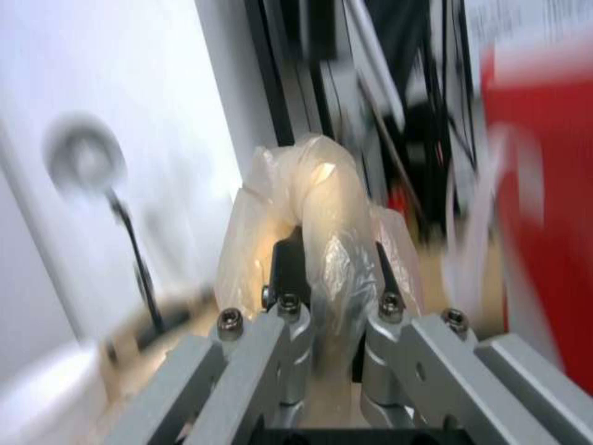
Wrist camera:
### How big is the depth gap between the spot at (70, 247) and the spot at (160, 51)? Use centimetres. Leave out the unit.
29.2

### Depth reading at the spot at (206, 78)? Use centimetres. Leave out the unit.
76.2

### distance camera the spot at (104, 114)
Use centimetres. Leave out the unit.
85.4

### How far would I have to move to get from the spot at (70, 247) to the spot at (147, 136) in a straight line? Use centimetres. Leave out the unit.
50.9

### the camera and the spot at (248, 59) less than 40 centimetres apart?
No

